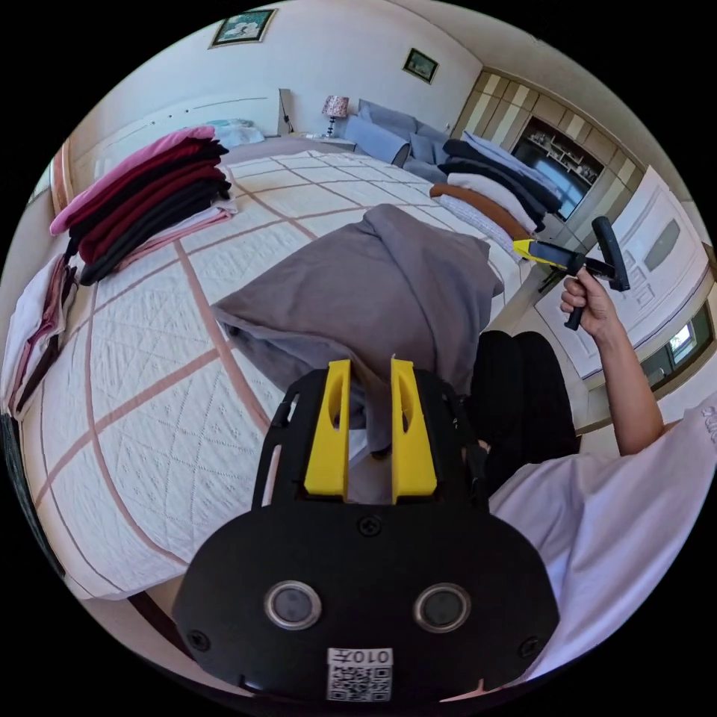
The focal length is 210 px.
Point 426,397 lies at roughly 9.4 cm from the camera.
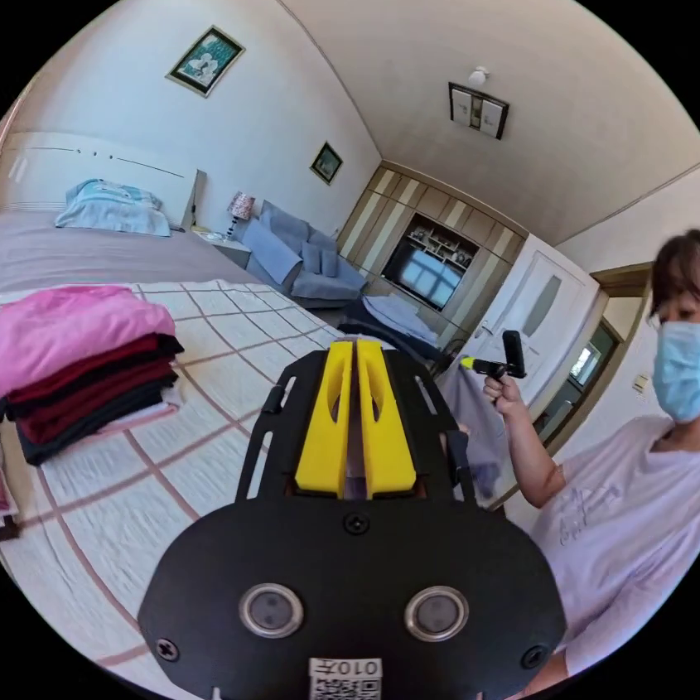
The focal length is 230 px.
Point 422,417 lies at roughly 8.1 cm from the camera.
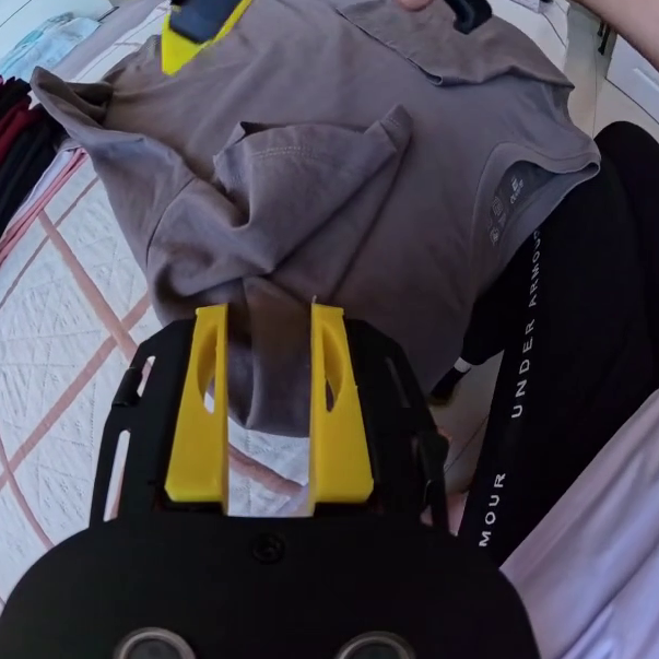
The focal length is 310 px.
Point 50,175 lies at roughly 27.2 cm from the camera.
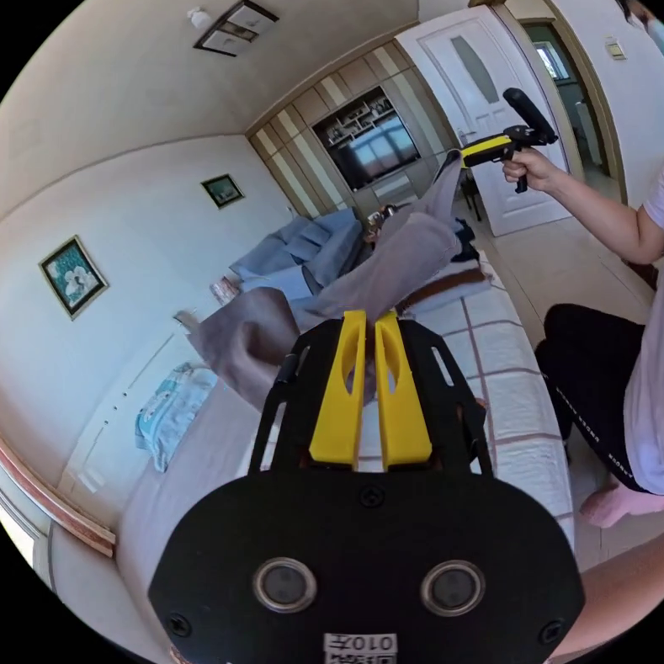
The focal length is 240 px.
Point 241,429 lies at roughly 106.0 cm from the camera.
